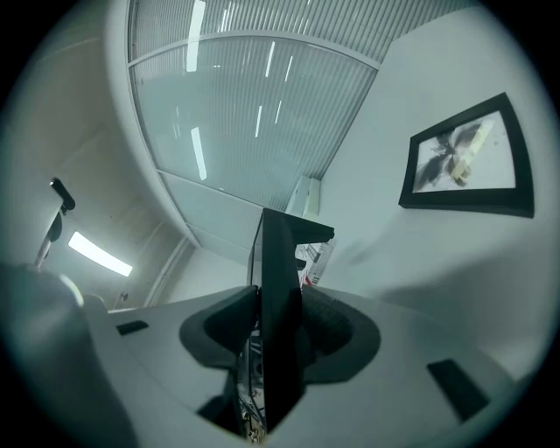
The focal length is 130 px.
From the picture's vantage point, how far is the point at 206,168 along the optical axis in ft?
3.13

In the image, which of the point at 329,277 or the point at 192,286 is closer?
the point at 329,277

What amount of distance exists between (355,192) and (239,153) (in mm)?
757

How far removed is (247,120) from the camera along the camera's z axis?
604 millimetres

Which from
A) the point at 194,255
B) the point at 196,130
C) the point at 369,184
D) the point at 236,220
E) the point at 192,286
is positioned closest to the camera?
the point at 369,184

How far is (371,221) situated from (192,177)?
1379 mm

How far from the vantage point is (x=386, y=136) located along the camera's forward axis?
21.3 centimetres

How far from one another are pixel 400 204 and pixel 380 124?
0.877ft

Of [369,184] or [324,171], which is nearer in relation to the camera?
[369,184]

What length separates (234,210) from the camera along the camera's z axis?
1301mm

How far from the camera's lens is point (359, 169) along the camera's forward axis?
12.42 inches

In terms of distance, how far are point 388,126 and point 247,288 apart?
1.286ft

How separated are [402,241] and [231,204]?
4.205 ft

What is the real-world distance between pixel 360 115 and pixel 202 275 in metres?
3.54

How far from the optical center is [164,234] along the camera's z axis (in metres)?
2.27

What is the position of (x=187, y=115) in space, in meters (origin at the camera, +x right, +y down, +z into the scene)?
(-0.602, -0.702, 0.620)

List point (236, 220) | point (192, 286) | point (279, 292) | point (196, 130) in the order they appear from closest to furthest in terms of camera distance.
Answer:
point (279, 292) < point (196, 130) < point (236, 220) < point (192, 286)

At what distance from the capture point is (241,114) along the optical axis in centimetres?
58.2

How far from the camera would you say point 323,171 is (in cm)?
72.5

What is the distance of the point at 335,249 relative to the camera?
30.5 cm

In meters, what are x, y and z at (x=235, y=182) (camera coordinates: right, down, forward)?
(-0.344, -0.312, 0.991)

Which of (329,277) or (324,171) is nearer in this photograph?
(329,277)

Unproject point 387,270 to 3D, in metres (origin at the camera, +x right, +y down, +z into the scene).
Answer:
(0.140, 0.064, 0.139)
